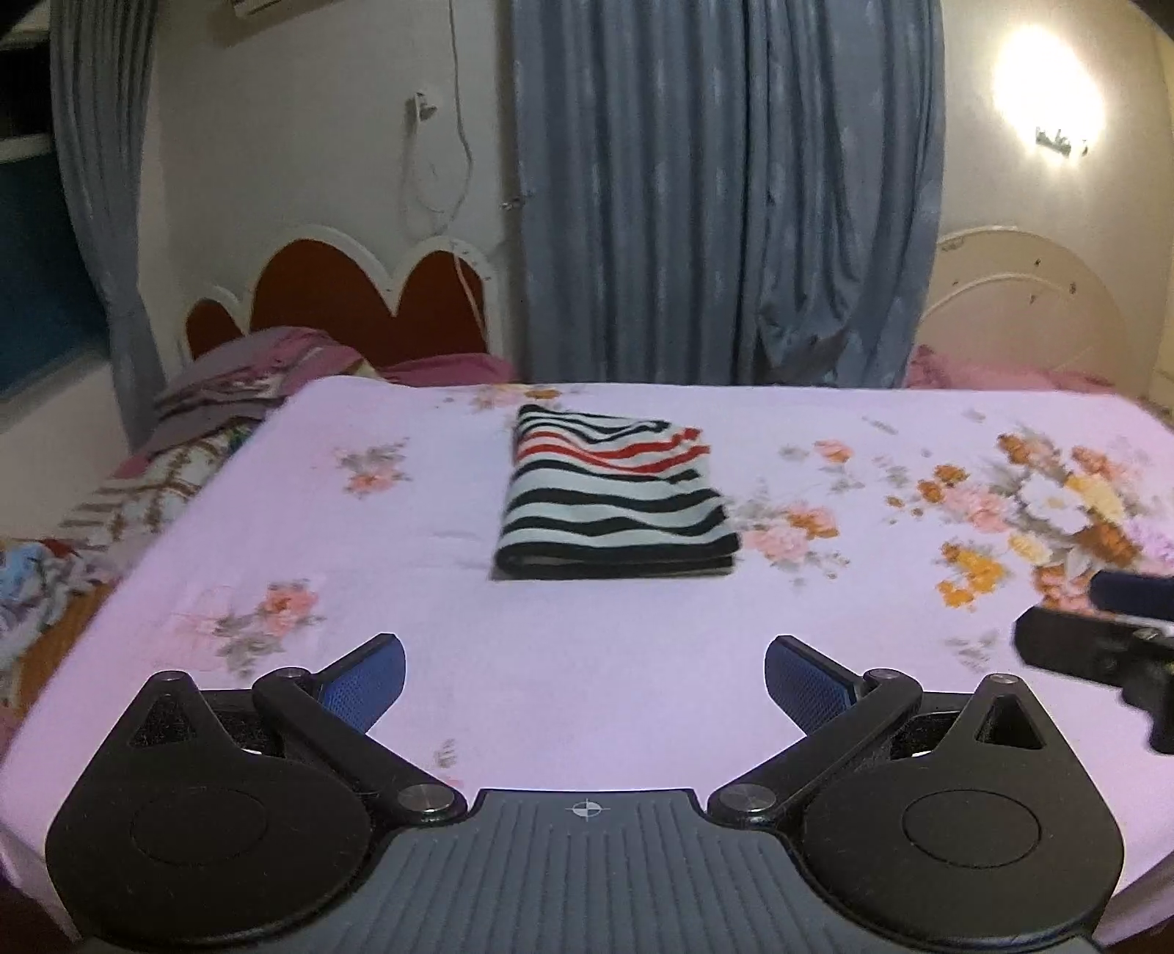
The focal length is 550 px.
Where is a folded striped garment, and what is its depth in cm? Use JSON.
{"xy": [613, 505], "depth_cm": 54.9}
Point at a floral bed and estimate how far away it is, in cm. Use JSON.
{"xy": [366, 609], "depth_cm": 43.6}
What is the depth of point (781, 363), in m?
1.754
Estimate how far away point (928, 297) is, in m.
1.681
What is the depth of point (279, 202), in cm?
152.0
